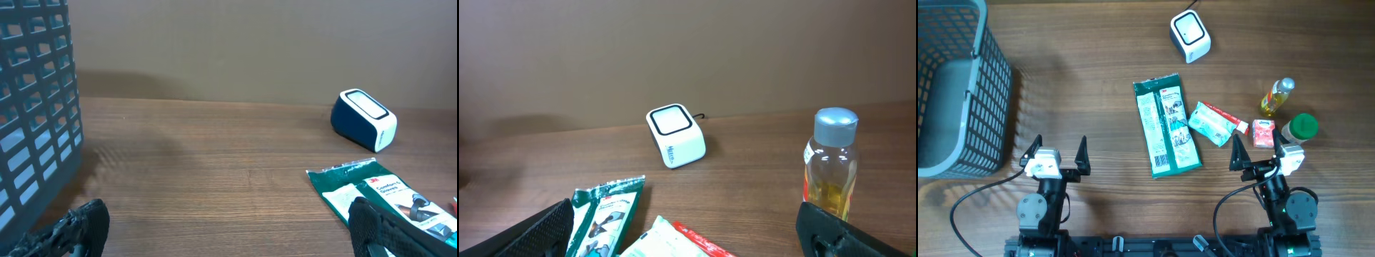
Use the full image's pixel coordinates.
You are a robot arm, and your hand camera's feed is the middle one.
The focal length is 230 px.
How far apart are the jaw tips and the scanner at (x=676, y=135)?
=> 348 mm
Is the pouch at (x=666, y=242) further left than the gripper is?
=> yes
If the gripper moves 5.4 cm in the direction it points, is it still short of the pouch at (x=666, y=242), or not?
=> yes
